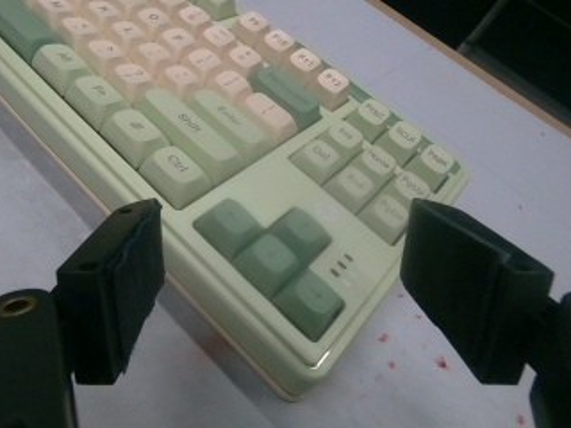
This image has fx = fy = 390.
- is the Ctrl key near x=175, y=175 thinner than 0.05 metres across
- Yep
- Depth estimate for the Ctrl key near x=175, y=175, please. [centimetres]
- Somewhere near 13.9 centimetres.
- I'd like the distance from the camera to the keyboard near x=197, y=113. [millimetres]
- Close to 167 millimetres.
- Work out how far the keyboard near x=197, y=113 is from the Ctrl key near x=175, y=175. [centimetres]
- approx 4.1 centimetres
